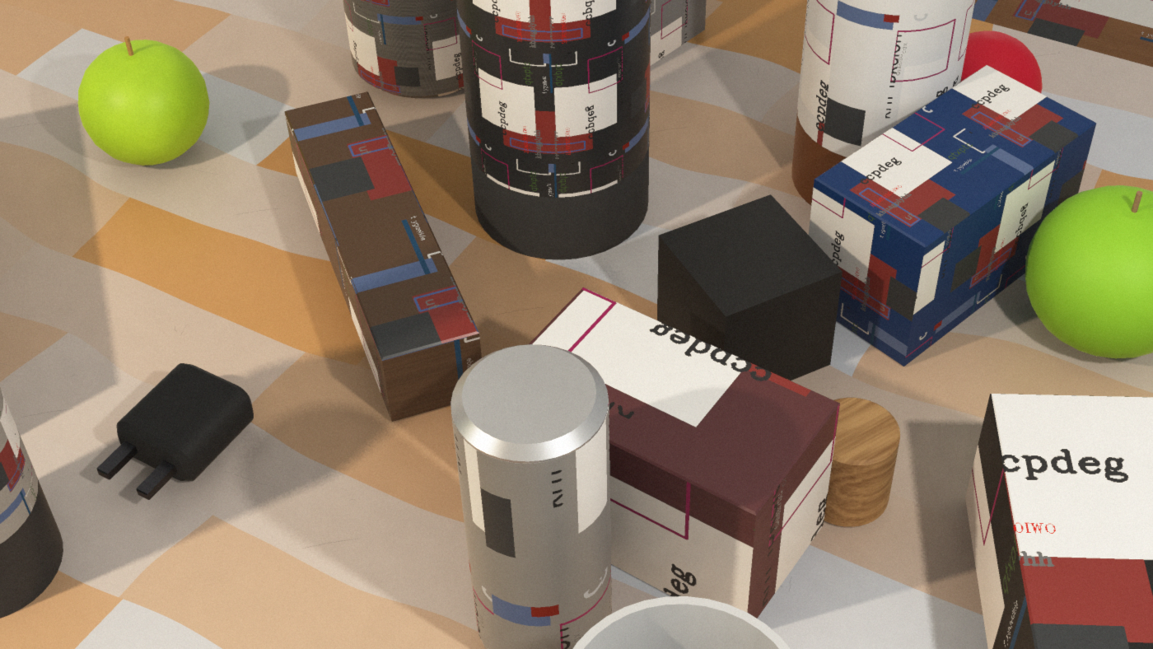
Could you estimate how far the box seen at <945, 208> is from the camera?
A) 681 mm
B) 1228 mm
Answer: A
What depth would a depth sensor at the camera report for the plug seen at <179, 427>?
A) 474 mm
B) 236 mm
C) 335 mm
D) 672 mm
Answer: D
The cylinder seen at <861, 463> is how far from the box seen at <945, 208>?
A) 86 mm
B) 127 mm
Answer: B
What distance separates the can seen at <534, 495> from the camera?
A) 527 mm
B) 317 mm
C) 878 mm
Answer: A
Work out which of the spot at pixel <1050, 44> and the spot at pixel <862, 156> is closer to the camera.
A) the spot at pixel <862, 156>
B) the spot at pixel <1050, 44>
Answer: A
